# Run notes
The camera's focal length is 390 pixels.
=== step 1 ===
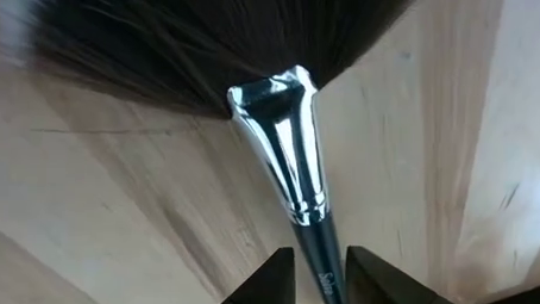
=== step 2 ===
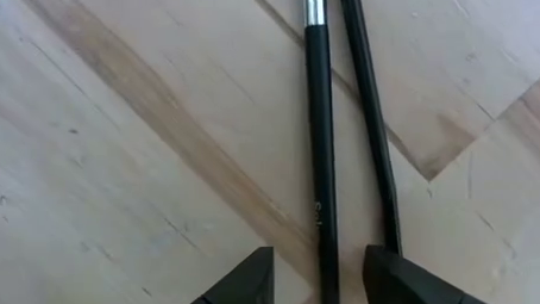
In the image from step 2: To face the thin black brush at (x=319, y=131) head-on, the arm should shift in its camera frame up.
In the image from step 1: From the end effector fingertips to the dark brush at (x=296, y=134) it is 4.2 cm.
